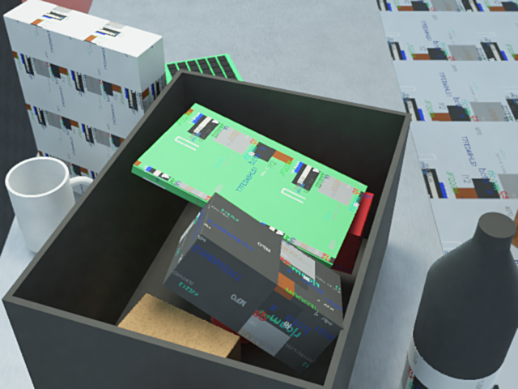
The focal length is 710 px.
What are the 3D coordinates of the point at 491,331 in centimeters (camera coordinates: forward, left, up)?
(59.8, -19.7, -11.6)

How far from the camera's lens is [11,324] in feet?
2.140

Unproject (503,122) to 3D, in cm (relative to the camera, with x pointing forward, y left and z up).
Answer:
(247.0, -85.4, 25.0)

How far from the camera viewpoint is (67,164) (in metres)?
1.027

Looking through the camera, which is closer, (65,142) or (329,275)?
(329,275)

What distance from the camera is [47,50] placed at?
2.936 ft

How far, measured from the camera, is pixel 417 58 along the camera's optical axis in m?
2.777

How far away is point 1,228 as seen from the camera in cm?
188.2

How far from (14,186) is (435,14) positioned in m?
2.478

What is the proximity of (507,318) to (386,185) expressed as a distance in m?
0.203

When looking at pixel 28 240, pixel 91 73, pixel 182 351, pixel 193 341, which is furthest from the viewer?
pixel 28 240

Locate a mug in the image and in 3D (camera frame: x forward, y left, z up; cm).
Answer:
(44, 207), at (91.2, 27.7, -1.6)

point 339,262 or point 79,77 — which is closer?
point 339,262

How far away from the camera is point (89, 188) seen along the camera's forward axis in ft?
2.424

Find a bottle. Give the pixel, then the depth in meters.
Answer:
[466, 313], 0.595 meters

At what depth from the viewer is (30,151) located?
212.5cm

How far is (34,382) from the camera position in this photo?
716mm

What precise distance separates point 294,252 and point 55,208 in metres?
0.393

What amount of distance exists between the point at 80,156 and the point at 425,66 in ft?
6.563
